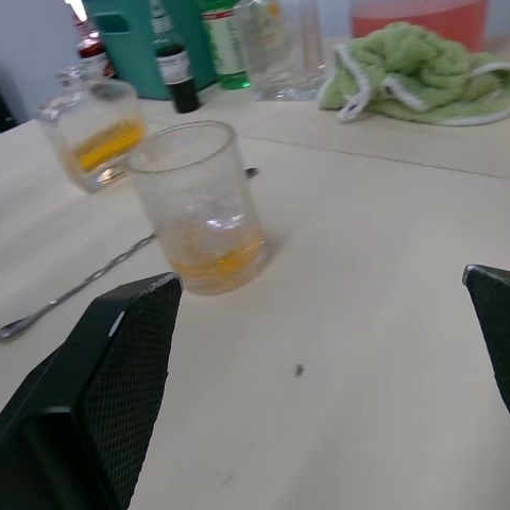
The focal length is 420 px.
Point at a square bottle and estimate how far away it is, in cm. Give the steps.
Pixel: (92, 134)
Edges: (64, 166), (126, 83)
Apparent size = sqrt((126 - 64)^2 + (166 - 83)^2) = 104 px
True size ≈ 10.7 cm
Distance = focal length * true size / apparent size = 420 * 10.7 / 104 = 43.2 cm
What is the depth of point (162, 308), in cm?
8.7
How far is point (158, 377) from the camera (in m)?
0.084
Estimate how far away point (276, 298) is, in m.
0.266
